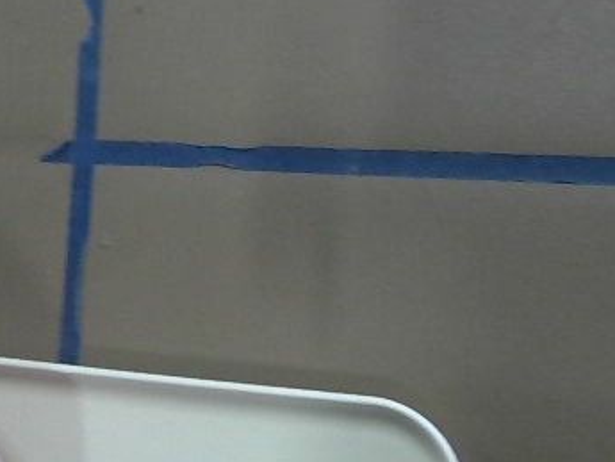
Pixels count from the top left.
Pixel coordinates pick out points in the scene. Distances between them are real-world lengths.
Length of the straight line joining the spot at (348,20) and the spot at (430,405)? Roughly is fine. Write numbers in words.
fifteen centimetres
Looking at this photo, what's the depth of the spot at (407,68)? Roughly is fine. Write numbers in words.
thirty-one centimetres
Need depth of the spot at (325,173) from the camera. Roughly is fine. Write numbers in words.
thirty-two centimetres
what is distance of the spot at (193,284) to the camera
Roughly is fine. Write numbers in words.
thirty-three centimetres
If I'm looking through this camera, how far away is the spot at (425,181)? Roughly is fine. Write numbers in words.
thirty-one centimetres
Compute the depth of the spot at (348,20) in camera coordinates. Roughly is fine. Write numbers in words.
thirty-two centimetres
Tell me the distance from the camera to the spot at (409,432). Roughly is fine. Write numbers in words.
twenty-nine centimetres
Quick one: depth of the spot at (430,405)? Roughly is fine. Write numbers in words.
thirty centimetres
